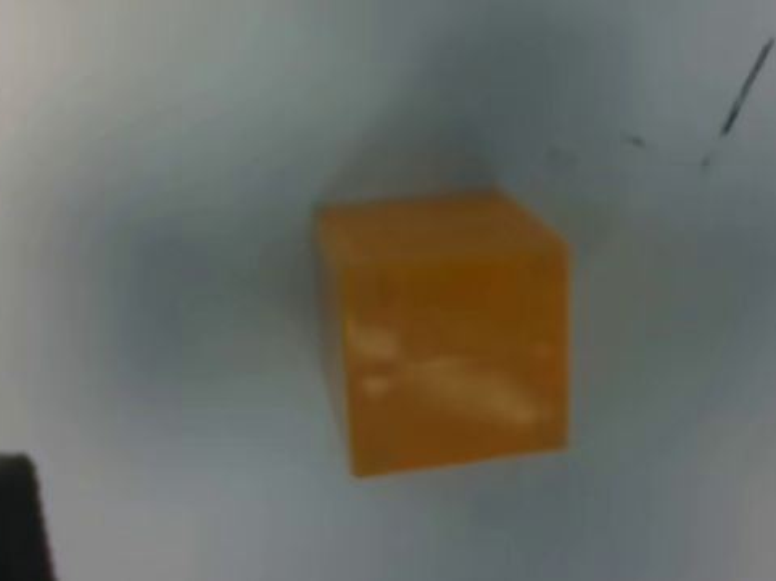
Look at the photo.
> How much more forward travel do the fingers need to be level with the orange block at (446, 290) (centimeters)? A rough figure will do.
5
